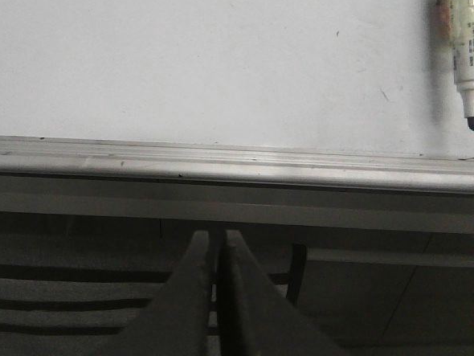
I need the offset from my fingertips to the whiteboard located at x=330, y=60 along my own left/right, up/down and forward/back axes. No need to be exact. Reply in plain English. To get to the whiteboard located at x=330, y=60: 67 mm to the right, 39 mm up and 131 mm forward.
